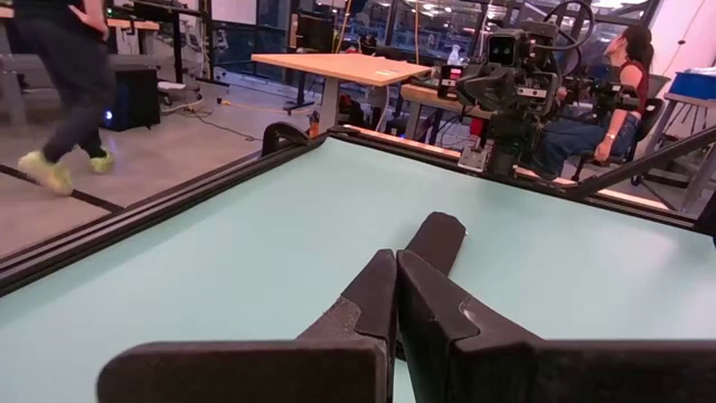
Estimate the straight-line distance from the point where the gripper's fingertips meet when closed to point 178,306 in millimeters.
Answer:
264

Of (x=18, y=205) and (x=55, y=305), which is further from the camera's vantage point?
(x=18, y=205)

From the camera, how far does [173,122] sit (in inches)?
126.36

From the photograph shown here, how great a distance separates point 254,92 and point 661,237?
160.70 inches

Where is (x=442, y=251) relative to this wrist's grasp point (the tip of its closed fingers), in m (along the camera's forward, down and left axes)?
(0.317, 0.036, -0.085)

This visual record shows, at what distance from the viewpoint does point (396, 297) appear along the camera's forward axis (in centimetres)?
8.5

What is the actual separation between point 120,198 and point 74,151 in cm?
83.3

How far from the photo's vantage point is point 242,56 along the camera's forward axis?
3.875 metres

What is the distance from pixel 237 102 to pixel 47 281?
12.610 feet

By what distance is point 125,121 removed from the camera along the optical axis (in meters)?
2.875

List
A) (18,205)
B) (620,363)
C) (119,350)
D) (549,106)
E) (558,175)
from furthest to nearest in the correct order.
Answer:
(18,205)
(558,175)
(549,106)
(119,350)
(620,363)

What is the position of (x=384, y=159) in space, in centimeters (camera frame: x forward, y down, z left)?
(73.0, -9.1, -4.6)

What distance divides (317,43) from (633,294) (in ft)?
10.778

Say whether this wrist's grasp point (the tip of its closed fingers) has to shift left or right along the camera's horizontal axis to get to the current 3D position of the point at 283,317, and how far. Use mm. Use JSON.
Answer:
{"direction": "left", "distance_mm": 77}

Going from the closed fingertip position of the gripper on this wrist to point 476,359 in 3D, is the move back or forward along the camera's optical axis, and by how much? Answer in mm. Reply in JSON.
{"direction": "back", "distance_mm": 59}

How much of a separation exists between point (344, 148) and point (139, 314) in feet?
1.746

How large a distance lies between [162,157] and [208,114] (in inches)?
43.39

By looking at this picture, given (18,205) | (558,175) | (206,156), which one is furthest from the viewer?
(206,156)

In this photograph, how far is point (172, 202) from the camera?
43.5 centimetres

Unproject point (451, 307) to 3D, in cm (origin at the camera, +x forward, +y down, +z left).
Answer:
(7.0, 2.0, -1.7)

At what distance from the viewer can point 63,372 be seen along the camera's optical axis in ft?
0.784

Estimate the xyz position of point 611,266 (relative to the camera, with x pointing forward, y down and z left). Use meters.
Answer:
(0.470, 0.081, -0.328)

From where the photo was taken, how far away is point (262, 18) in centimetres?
377.3

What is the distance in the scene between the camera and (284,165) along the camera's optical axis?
0.629m

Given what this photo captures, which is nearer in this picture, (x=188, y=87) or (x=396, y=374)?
(x=396, y=374)

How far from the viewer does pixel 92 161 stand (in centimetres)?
214.8

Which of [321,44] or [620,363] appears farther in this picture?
[321,44]
